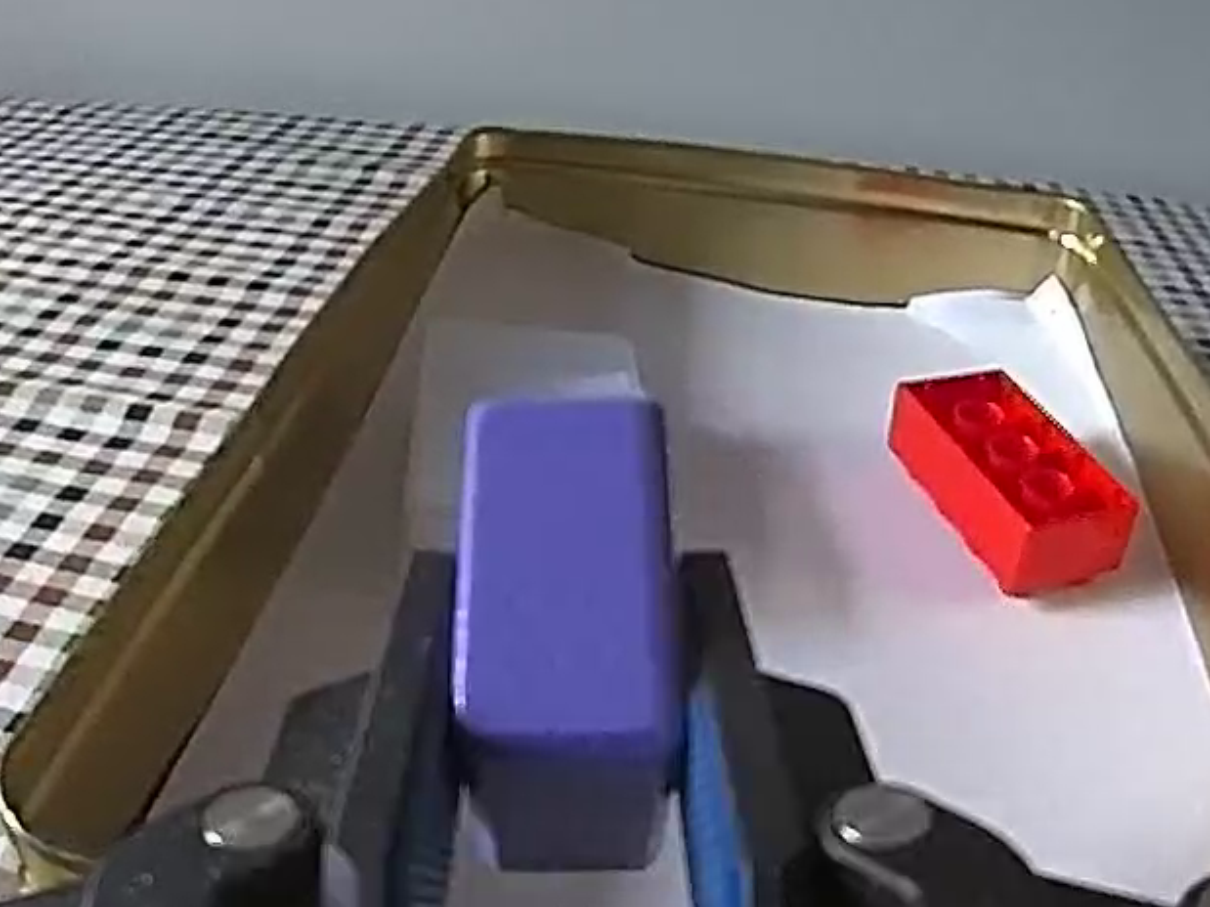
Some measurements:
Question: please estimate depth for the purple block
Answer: 9.6 cm.

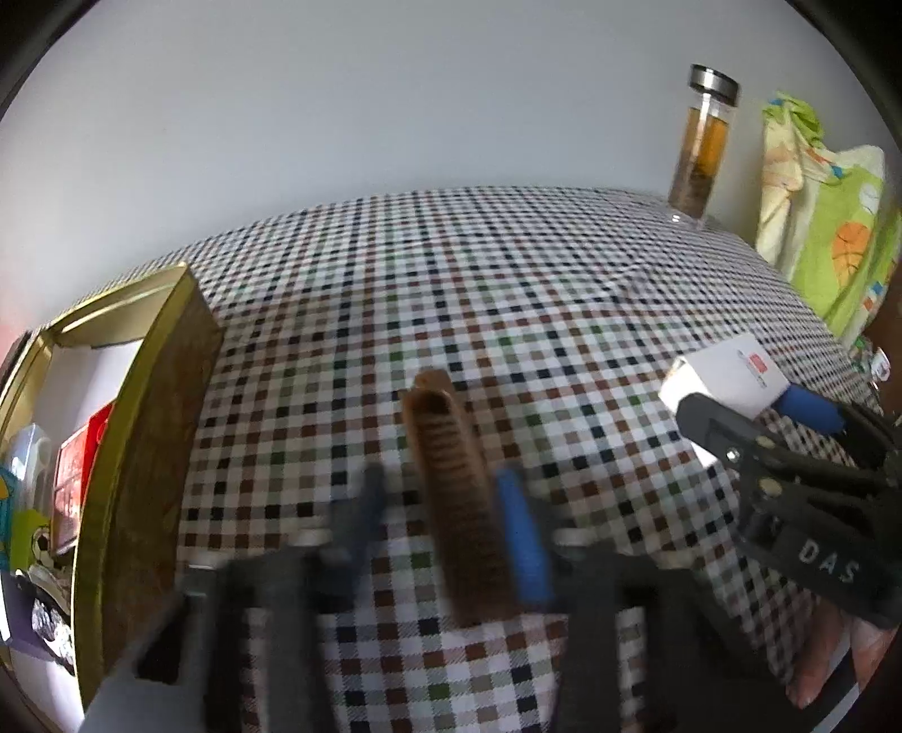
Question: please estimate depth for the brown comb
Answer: 11.2 cm.

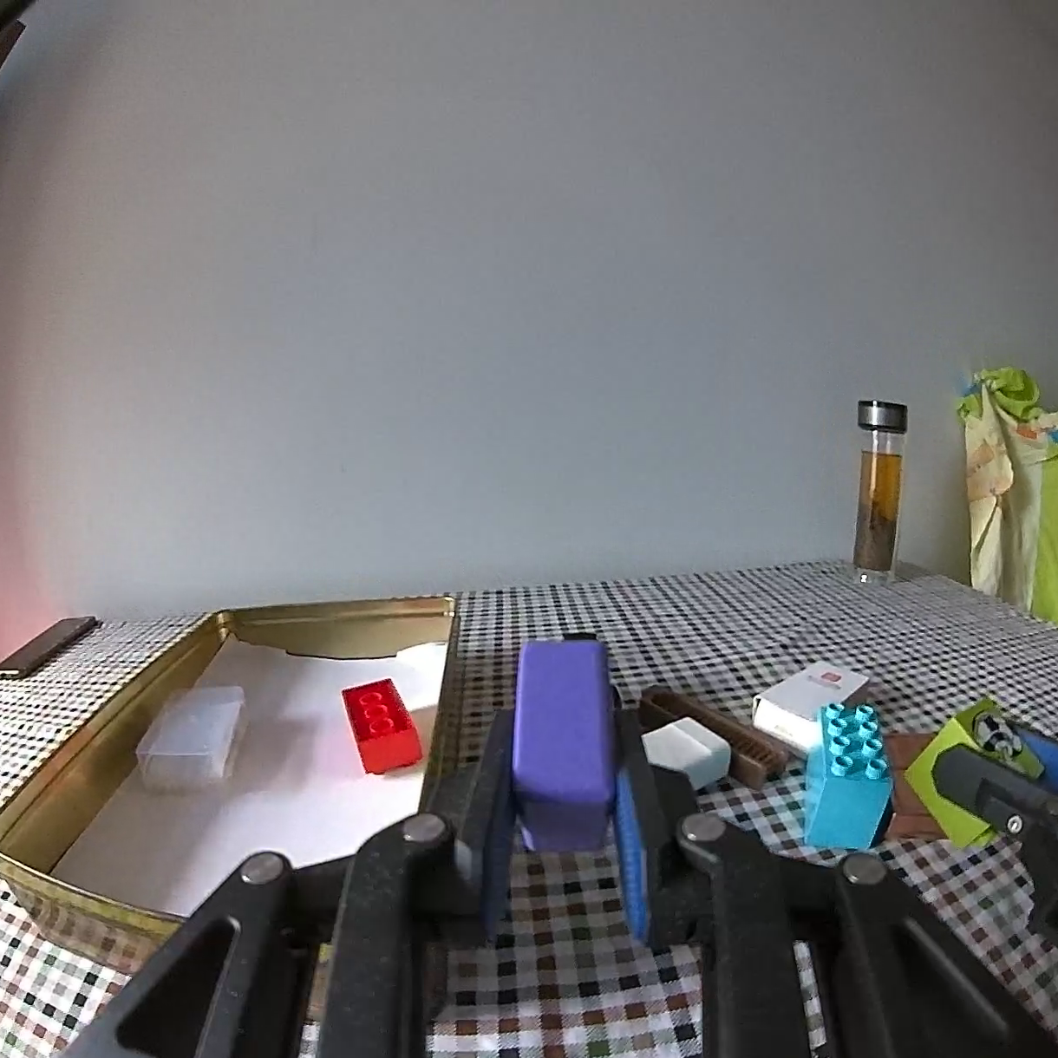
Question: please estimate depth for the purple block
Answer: 10.1 cm.

